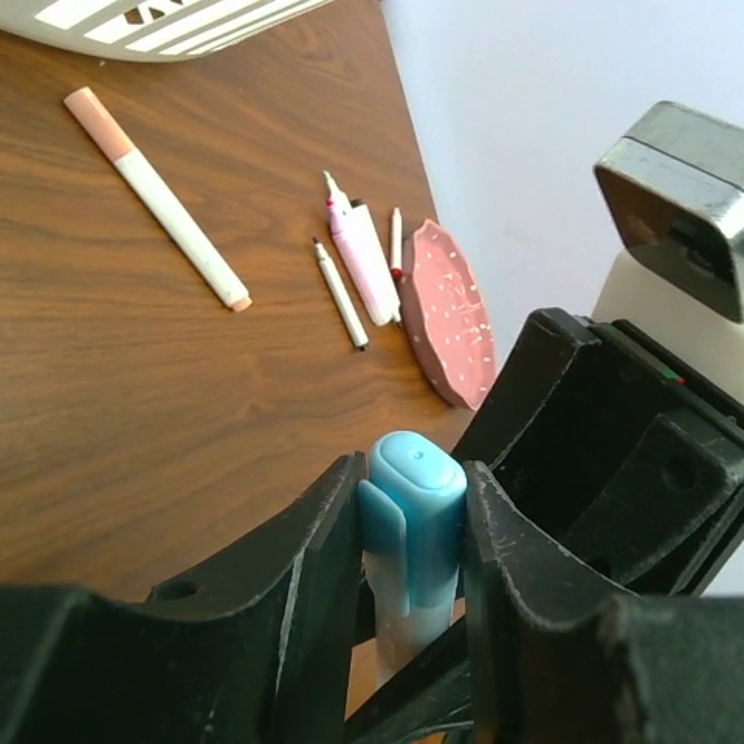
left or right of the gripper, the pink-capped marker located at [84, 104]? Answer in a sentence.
Relative to the gripper, the pink-capped marker located at [84, 104] is on the left.
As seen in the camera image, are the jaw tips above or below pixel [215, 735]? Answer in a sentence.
In the camera image, the jaw tips are above pixel [215, 735].
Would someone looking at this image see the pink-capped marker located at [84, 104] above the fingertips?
Yes.
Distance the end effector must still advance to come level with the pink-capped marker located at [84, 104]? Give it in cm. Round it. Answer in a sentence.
Depth-wise, along the approach, the pink-capped marker located at [84, 104] lies in front of the fingers by 18 cm.
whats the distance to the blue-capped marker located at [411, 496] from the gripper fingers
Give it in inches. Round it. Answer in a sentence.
The blue-capped marker located at [411, 496] sits 1 in from the gripper's fingertips.
